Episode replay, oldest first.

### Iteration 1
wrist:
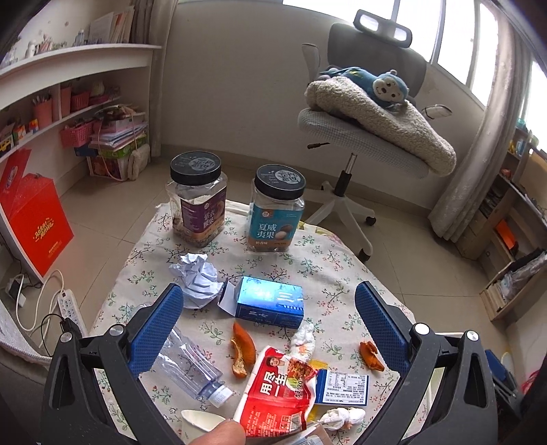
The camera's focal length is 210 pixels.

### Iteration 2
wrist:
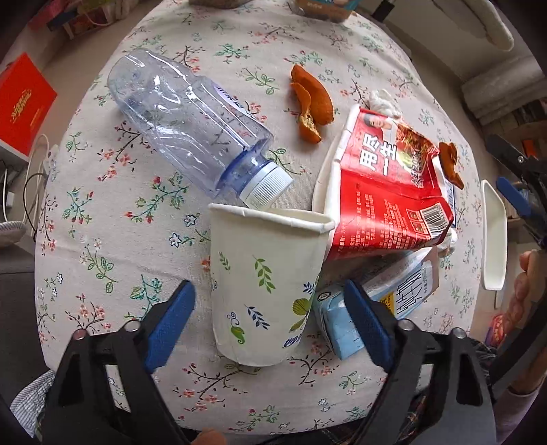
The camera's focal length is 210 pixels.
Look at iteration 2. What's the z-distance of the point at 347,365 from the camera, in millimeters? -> 155 mm
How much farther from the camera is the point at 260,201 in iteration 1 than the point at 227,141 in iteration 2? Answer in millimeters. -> 209 mm

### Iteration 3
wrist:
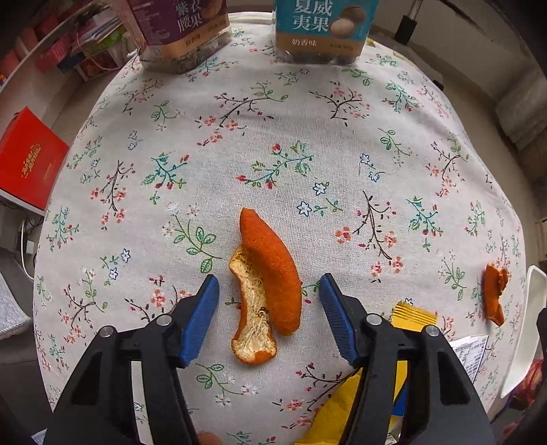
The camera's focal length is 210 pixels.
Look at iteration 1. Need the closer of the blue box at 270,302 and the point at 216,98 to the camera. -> the blue box at 270,302
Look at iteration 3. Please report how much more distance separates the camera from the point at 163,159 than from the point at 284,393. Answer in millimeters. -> 38 mm
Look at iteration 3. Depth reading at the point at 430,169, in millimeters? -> 140 mm
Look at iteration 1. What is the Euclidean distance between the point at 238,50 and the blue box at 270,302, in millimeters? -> 1175 mm
